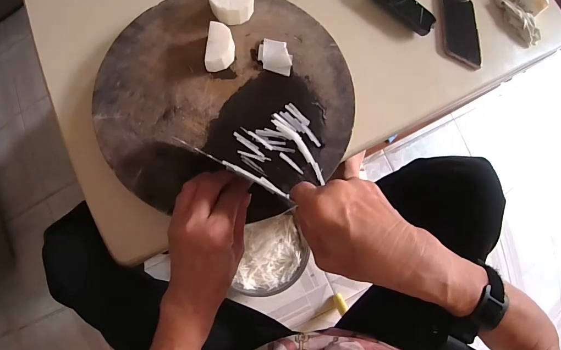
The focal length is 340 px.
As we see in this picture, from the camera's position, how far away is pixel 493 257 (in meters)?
0.95

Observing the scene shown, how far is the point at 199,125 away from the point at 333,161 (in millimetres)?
154

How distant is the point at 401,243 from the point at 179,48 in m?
0.32

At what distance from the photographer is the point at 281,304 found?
840mm

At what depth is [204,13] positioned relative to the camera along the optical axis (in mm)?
397

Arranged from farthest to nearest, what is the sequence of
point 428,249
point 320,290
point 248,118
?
point 320,290 > point 248,118 > point 428,249

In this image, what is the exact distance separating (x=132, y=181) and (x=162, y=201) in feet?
0.14

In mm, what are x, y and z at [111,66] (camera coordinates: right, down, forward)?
(-202, -141, 367)

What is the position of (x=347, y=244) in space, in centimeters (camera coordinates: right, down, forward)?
(5.1, 5.1, 24.5)

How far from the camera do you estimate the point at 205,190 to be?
308mm

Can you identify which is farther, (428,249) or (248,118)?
(248,118)

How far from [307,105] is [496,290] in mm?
279

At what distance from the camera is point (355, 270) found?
245 millimetres

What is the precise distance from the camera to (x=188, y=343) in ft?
0.92

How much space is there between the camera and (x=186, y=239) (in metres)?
0.28

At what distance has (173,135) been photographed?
1.171ft

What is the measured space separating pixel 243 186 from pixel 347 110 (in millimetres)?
156

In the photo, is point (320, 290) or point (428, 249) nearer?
point (428, 249)

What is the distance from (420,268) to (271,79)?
0.860ft

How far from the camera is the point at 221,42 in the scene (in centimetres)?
35.2

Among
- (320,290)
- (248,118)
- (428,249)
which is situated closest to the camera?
(428,249)

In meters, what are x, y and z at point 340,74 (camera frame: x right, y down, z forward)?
(0.076, -0.124, 0.401)
